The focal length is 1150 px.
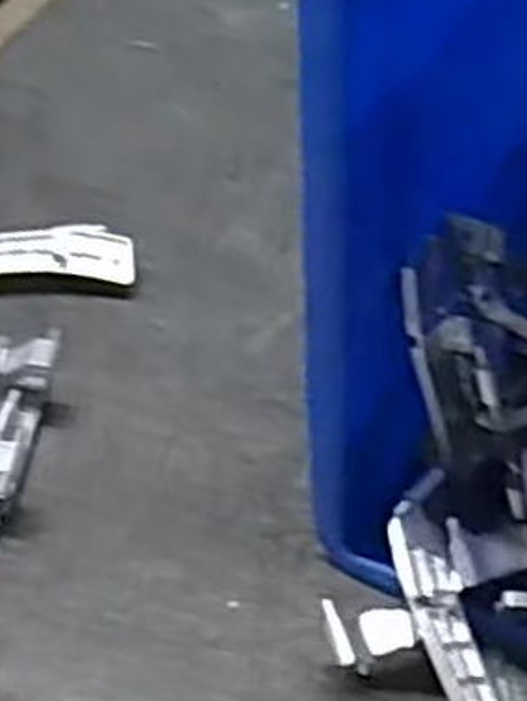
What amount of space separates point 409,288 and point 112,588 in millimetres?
213

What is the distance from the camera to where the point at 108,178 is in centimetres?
84.0

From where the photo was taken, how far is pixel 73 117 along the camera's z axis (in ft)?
2.919

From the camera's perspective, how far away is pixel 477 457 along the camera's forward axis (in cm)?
55.6

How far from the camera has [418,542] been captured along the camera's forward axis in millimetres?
512

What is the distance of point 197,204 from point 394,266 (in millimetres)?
348

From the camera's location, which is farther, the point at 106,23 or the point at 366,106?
the point at 106,23

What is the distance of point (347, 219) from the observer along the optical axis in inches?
16.97

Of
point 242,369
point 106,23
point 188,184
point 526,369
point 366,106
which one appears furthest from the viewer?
point 106,23

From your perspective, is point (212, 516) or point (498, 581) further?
point (212, 516)

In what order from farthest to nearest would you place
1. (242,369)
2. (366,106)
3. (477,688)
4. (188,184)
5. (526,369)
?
(188,184) → (242,369) → (526,369) → (477,688) → (366,106)

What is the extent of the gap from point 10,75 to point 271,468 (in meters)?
0.467

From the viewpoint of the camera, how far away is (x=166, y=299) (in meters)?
0.729

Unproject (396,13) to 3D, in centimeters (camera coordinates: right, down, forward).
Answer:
(4.7, -12.0, 40.6)

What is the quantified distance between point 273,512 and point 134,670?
111 mm

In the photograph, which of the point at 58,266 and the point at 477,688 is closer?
the point at 477,688

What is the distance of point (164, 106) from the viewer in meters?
0.898

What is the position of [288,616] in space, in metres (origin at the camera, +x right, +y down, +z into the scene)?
(0.012, 0.128, 0.554)

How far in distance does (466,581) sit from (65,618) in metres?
0.192

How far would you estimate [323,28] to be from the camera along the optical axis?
37.5 cm

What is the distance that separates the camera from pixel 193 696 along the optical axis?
521mm

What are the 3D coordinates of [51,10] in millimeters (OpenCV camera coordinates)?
(-180, -290, 986)

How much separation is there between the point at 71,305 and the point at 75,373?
0.183 ft
